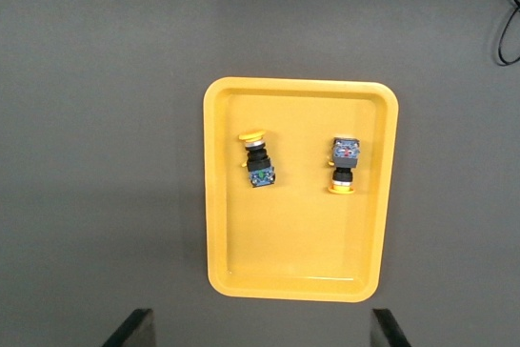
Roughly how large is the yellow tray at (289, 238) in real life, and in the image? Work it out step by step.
Physical size ≈ 33.2 cm
Opposite edges: (292, 298), (302, 80)
Apparent size = √((302 − 292)² + (298 − 80)²) = 218 px
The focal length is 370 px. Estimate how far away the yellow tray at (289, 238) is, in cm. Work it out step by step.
Depth = focal length × physical size / apparent size = 370 × 33.2 / 218 = 56.3 cm
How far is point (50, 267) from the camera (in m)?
0.620
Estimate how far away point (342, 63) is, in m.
0.510
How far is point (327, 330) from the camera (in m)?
0.627
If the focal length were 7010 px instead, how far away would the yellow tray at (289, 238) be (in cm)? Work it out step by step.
Depth = focal length × physical size / apparent size = 7010 × 33.2 / 218 = 1067.6 cm
